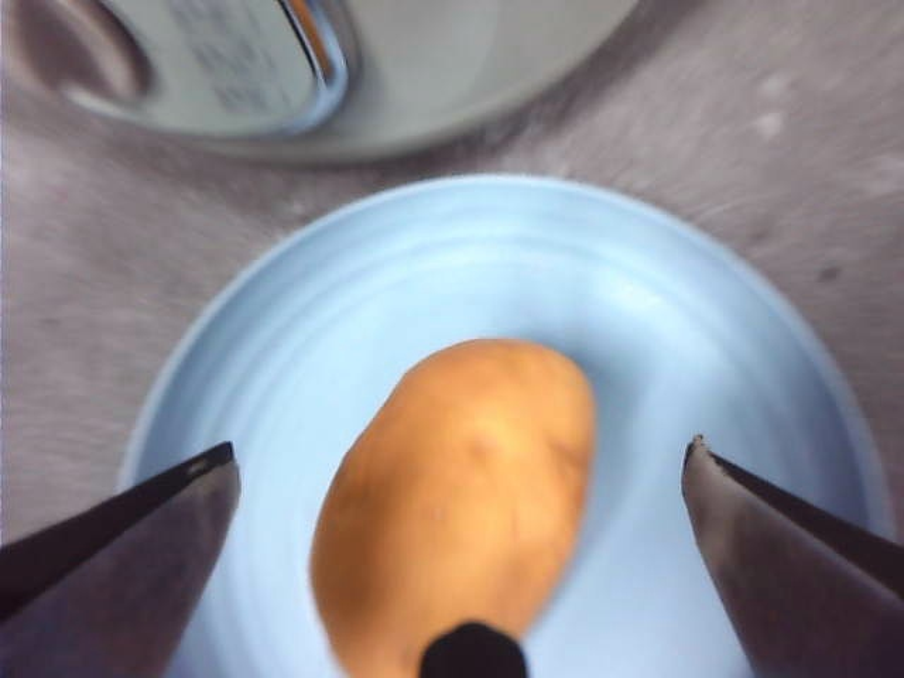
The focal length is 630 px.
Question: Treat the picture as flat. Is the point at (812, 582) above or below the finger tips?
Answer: In the picture, the point at (812, 582) is below the finger tips.

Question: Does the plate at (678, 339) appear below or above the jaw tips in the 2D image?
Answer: In the 2D image, the plate at (678, 339) is above the jaw tips.

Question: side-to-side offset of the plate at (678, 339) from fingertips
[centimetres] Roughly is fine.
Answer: Just about 7cm to the right.

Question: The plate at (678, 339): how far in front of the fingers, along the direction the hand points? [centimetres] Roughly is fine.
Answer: About 7cm along the axis.

